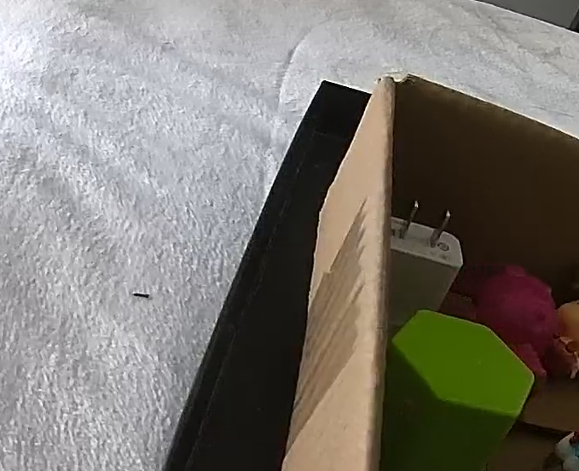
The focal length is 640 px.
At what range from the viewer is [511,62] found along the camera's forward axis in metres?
0.556

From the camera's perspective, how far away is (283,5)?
54.2 centimetres

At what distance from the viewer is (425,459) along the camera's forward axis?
7.15 inches

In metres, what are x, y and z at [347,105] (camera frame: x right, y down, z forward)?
(0.033, -0.076, 0.359)

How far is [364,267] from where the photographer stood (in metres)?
0.153

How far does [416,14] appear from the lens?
58.6 centimetres

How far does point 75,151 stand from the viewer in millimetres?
323

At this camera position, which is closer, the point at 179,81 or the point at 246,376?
the point at 246,376

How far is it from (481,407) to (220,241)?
15.7 centimetres

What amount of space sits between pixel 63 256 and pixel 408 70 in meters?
0.330

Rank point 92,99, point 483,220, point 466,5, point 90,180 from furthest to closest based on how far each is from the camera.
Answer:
1. point 466,5
2. point 92,99
3. point 90,180
4. point 483,220

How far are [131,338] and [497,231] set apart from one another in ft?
0.521

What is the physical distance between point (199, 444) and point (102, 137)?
0.201 m

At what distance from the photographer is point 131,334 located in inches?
9.53

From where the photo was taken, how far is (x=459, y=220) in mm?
260

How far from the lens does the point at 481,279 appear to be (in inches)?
10.23

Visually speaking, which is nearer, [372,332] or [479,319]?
[372,332]

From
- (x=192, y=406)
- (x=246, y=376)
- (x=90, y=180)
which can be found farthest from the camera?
(x=90, y=180)

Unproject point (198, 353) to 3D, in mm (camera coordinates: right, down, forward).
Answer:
(-36, 46, 242)

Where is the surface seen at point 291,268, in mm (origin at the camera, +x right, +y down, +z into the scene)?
(1, 14, 270)

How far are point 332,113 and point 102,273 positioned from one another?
0.540 ft

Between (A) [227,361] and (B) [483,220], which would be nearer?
(A) [227,361]

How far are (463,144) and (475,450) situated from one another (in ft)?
0.389
